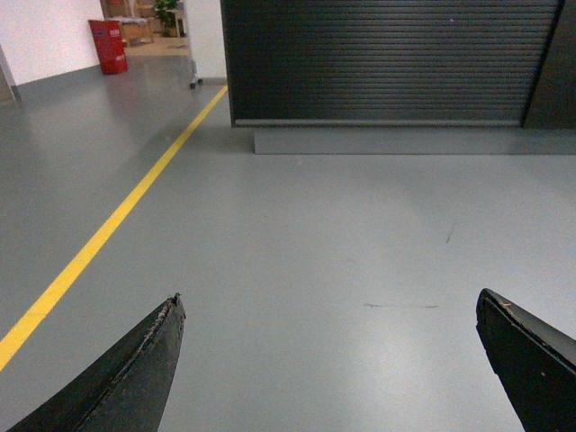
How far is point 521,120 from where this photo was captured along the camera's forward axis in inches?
63.83

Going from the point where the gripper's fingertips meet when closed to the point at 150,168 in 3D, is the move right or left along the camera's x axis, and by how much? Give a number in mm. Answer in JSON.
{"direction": "left", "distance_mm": 660}

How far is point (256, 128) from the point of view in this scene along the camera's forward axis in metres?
1.688

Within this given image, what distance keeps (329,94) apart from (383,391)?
1.246m

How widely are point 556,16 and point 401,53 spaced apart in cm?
60.9

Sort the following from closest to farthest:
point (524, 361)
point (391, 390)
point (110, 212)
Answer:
point (524, 361)
point (391, 390)
point (110, 212)

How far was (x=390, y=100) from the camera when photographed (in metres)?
1.580

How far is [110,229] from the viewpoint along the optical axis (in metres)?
1.170

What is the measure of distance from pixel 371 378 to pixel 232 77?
1311 mm

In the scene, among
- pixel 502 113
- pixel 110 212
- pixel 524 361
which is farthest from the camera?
pixel 502 113

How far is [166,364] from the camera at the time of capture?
8.9 cm

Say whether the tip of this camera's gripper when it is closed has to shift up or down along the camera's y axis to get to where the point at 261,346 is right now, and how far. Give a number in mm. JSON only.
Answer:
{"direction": "down", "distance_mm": 245}

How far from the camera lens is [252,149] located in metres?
1.820

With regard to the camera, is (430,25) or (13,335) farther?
(430,25)

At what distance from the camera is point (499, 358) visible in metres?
0.089

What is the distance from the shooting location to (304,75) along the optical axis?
1529 mm

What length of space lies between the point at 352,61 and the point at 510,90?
0.708 metres

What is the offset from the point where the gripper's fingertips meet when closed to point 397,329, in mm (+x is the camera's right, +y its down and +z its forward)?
(222, 221, 722)

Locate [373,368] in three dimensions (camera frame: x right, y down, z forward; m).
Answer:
(0.159, 0.299, 0.739)

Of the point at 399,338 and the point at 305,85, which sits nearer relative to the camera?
the point at 399,338

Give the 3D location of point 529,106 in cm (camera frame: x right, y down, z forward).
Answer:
(103.1, -51.8, 158.2)

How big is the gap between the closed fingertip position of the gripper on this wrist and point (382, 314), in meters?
0.812

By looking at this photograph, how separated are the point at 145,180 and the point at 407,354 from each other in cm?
123.0

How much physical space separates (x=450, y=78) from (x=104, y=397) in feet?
5.749

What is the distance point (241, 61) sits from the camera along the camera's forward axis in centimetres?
150.6

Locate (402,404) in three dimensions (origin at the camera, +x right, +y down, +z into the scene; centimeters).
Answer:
(20.0, 34.1, 67.2)

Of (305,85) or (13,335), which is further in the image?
(305,85)
